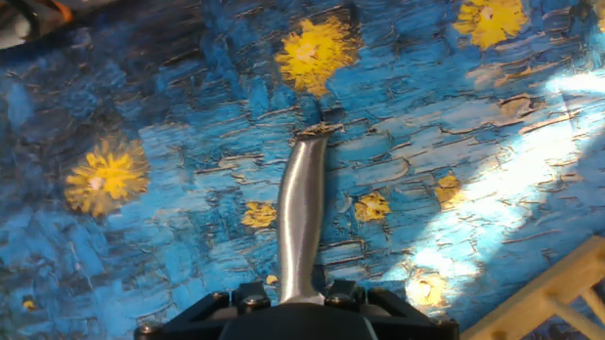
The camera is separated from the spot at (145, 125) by 31.6 cm.
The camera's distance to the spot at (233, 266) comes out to 32.1 cm.
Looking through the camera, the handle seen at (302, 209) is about 29.8 cm away.
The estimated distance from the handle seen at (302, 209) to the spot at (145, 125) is 12.8 cm.
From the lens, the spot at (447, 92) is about 30.3 cm away.
